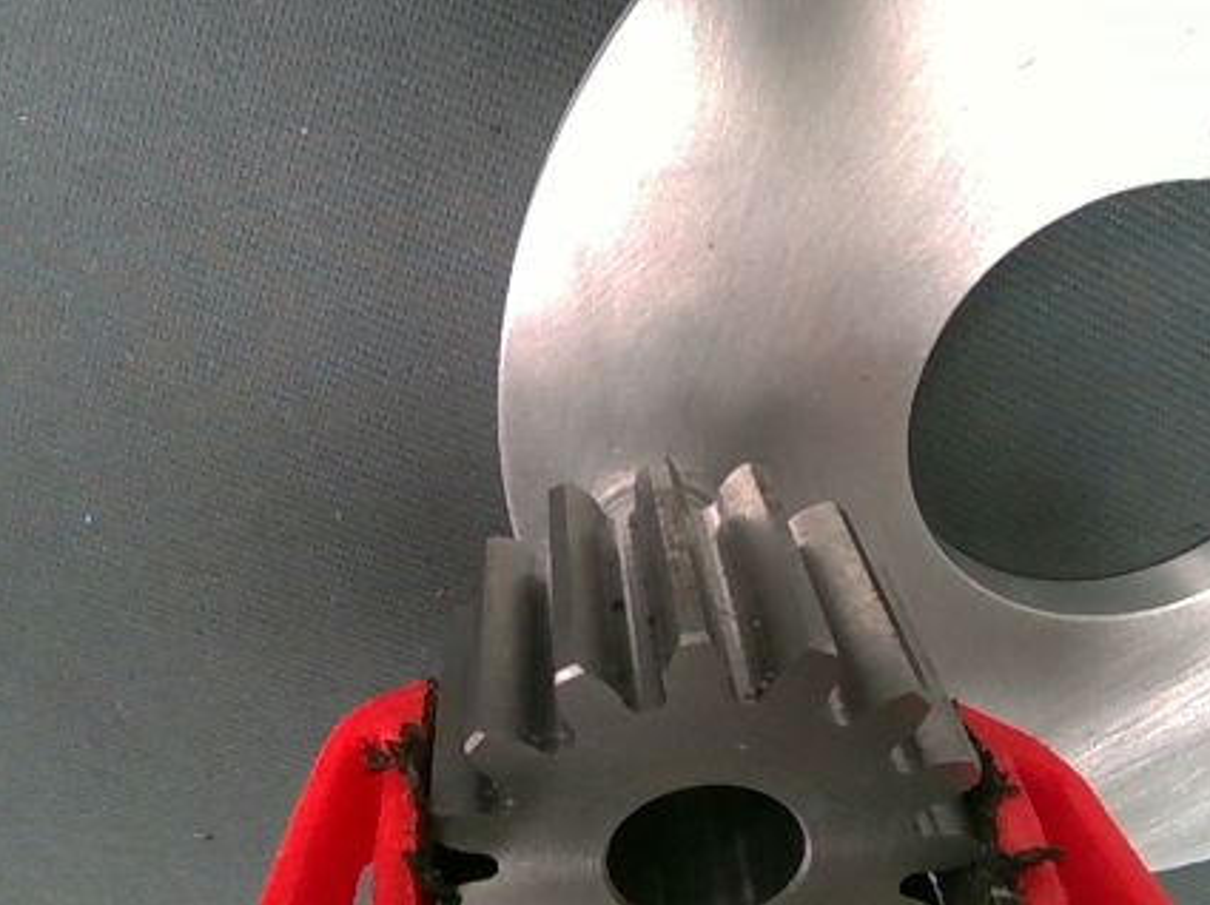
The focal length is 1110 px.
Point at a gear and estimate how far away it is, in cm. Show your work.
Position in the image: (707, 764)
Edges: (437, 833), (914, 663)
Apparent size = √((914 − 437)² + (833 − 663)²) = 506 px
Real size ≈ 3.6 cm
Depth = focal length × real size / apparent size = 1110 × 3.6 / 506 = 7.9 cm
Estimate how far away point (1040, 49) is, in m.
0.097
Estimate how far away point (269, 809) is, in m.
0.144
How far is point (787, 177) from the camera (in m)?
0.101
